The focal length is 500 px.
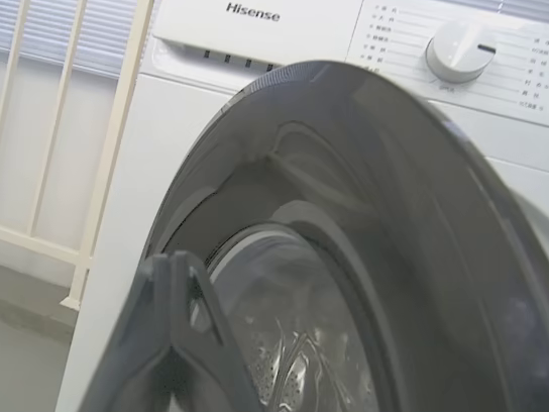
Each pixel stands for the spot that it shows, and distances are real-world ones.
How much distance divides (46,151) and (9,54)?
12.36 inches

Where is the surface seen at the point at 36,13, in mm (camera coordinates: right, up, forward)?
(-675, 550, 1309)

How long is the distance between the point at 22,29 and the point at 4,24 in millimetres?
71

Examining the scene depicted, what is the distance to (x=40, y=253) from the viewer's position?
4.805 ft

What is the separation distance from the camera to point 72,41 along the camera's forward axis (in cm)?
130.0

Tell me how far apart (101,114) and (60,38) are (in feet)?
0.828

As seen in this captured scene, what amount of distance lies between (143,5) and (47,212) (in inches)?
25.37

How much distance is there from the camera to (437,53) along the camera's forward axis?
474 millimetres

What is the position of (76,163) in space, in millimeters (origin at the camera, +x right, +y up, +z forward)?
(-564, 118, 1347)

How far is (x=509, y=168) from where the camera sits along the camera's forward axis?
0.473m

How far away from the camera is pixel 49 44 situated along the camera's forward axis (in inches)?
51.89

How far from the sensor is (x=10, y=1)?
1.304 metres

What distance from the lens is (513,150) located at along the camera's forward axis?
476 mm

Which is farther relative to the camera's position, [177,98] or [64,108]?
[64,108]

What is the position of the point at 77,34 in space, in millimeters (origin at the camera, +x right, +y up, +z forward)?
(-547, 476, 1300)

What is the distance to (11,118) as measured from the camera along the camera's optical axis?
134.1 cm

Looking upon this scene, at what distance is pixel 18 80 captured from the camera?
4.360ft

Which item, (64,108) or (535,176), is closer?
(535,176)

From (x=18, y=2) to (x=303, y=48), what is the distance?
3.919 ft

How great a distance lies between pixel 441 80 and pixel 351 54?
8.4cm

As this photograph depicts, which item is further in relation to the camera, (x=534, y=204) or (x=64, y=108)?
(x=64, y=108)
